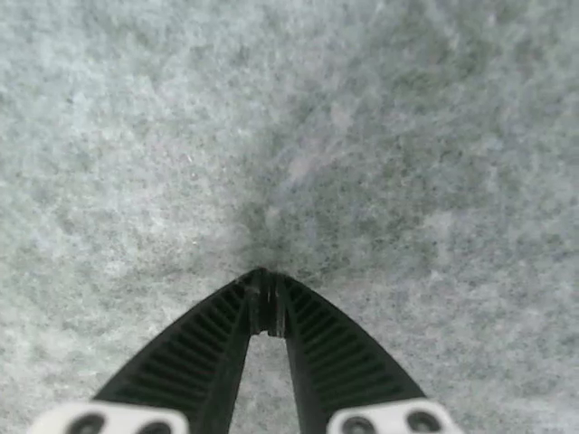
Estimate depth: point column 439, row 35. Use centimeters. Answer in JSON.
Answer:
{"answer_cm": 9.8}
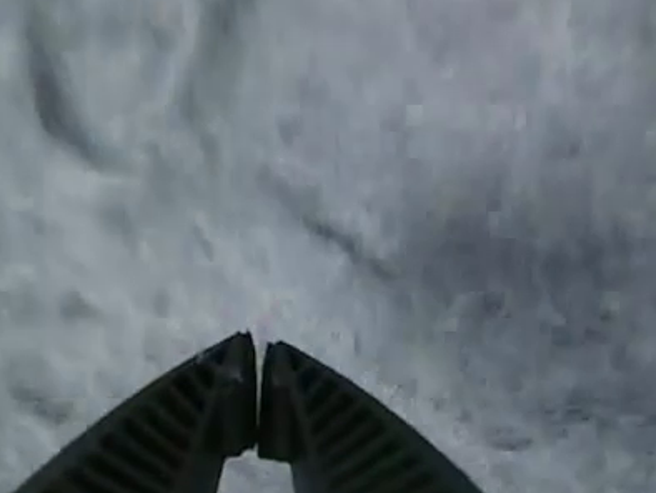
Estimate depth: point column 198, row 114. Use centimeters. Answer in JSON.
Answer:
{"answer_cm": 18.2}
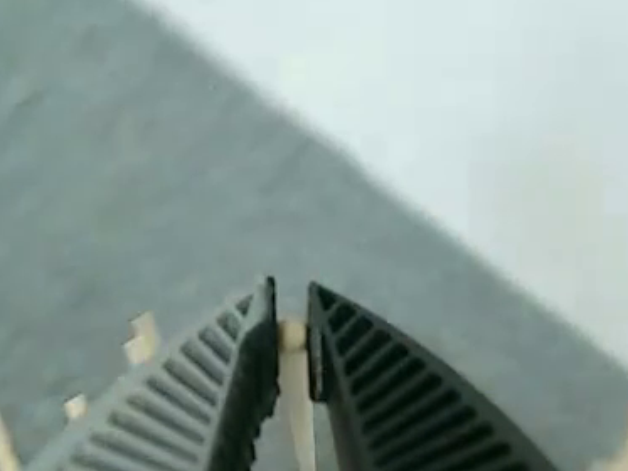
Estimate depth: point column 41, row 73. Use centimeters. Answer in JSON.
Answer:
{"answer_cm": 42.0}
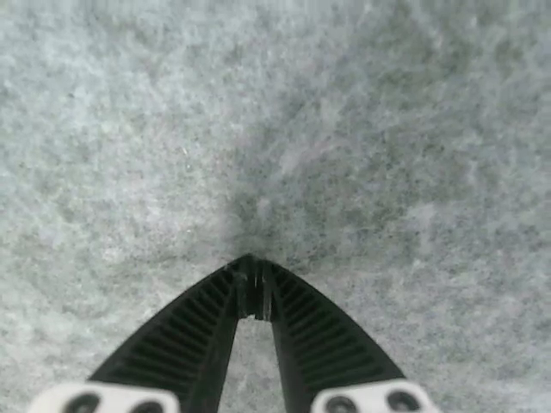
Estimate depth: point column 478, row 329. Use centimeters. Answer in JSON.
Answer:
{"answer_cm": 12.6}
